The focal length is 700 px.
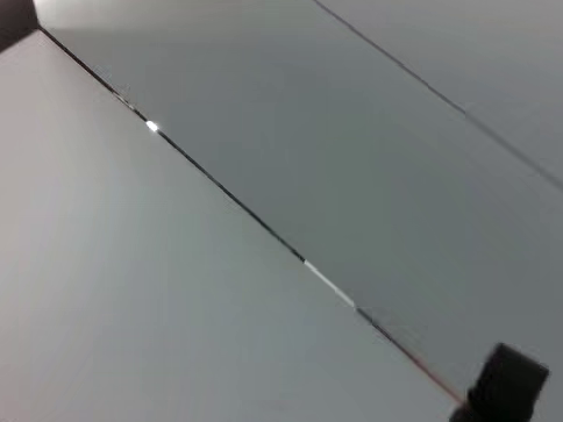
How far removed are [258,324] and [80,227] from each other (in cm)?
27.4

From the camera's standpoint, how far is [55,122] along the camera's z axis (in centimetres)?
104.1

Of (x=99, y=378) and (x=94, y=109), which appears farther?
(x=94, y=109)

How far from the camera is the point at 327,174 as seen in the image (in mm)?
820

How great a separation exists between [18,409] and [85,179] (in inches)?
12.49

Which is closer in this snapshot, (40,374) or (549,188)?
(549,188)

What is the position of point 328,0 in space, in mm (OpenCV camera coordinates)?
(45, -197, 668)

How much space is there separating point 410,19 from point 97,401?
22.35 inches

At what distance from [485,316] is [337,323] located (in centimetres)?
21.5

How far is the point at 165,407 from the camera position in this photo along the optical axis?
85.3cm

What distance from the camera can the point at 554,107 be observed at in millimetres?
557

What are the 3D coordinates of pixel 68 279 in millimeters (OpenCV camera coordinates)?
(-273, 89, 926)

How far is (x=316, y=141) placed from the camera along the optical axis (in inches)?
31.46

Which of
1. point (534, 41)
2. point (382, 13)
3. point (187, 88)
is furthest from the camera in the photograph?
point (187, 88)

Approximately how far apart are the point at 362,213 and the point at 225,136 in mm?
226

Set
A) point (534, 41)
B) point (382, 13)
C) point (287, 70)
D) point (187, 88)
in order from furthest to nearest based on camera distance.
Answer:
point (187, 88) > point (287, 70) > point (382, 13) > point (534, 41)

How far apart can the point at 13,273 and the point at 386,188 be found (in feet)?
1.630

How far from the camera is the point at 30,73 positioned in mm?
1083

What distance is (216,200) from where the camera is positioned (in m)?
0.988

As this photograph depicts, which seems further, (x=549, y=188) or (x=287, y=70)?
(x=287, y=70)

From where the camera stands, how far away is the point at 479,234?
0.699m

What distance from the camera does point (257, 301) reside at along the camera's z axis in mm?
921

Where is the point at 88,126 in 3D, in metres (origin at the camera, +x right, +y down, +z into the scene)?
(-0.275, -0.121, 1.040)
